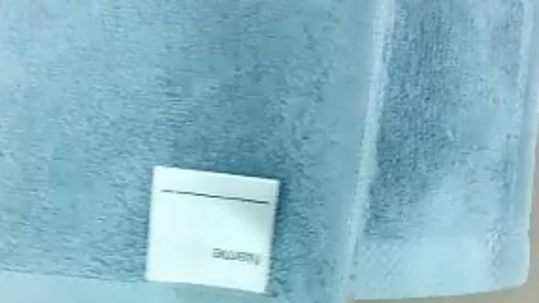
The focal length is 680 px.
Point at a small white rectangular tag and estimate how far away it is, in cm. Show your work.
Location: (215, 230)
Opposite edges: (149, 223), (272, 237)
Apparent size = sqrt((272 - 149)^2 + (237 - 223)^2) = 124 px
True size ≈ 3.5 cm
Depth = focal length * true size / apparent size = 680 * 3.5 / 124 = 19.2 cm
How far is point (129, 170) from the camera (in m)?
0.186
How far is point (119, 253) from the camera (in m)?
0.191
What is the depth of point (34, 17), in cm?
17.3
